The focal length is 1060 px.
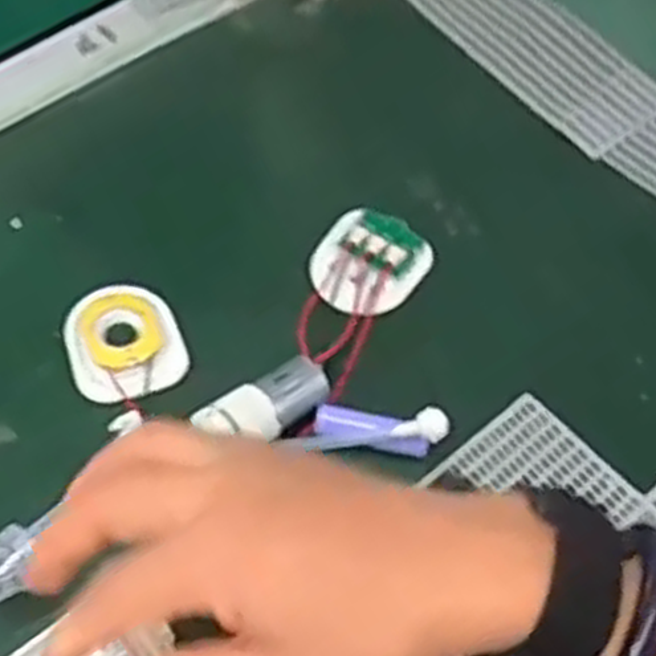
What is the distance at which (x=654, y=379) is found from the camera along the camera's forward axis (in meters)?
0.493

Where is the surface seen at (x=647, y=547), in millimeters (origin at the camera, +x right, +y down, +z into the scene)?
(94, 65, 311)

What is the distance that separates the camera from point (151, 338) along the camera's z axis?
18.87 inches

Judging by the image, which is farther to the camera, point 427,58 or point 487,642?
point 427,58

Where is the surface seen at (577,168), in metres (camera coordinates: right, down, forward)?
(0.130, -0.082, 0.559)

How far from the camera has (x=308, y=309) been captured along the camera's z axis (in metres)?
0.504

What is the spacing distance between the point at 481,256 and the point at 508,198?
0.032 meters

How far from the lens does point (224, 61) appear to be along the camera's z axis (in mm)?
586

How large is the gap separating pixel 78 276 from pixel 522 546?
0.286m

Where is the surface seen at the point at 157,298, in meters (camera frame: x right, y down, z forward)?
(-0.079, -0.013, 0.492)

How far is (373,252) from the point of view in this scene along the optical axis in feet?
1.683

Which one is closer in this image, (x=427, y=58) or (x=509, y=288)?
(x=509, y=288)

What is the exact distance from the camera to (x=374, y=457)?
0.460 m

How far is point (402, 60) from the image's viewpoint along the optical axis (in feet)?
1.902

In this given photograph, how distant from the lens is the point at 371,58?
1.906 feet

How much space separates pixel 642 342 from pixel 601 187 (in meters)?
0.095

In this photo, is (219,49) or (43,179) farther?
(219,49)

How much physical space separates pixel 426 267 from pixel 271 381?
11.2 cm

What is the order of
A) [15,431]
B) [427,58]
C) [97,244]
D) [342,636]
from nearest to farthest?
[342,636]
[15,431]
[97,244]
[427,58]

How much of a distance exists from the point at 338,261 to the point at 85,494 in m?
0.213

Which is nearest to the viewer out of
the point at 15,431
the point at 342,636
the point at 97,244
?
the point at 342,636

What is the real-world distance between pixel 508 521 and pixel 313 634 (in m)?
0.067

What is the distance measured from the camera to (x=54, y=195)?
1.740 feet
